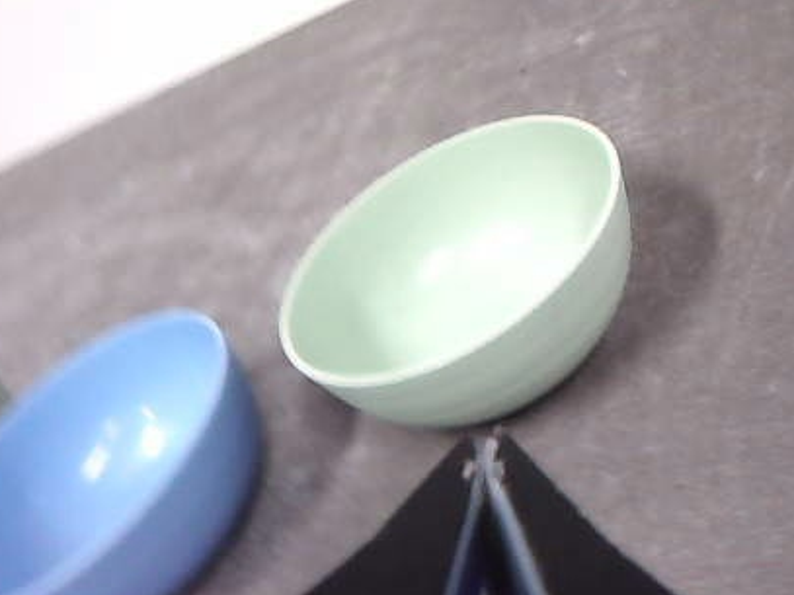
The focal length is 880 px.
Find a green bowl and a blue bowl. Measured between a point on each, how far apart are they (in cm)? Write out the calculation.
Green bowl: pixel (461, 274), depth ≈ 37.8 cm
Blue bowl: pixel (88, 475), depth ≈ 38.8 cm
Gap in the image plane ≈ 18.6 cm
Depth gap = 38.8 − 37.8 = 1.0 cm
Total distance = √(gap in the image plane² + depth gap²) = √(18.6² + 1.0²) = 18.6 cm
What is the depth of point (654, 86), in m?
0.434
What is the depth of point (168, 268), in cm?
56.0
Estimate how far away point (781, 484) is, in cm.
24.4
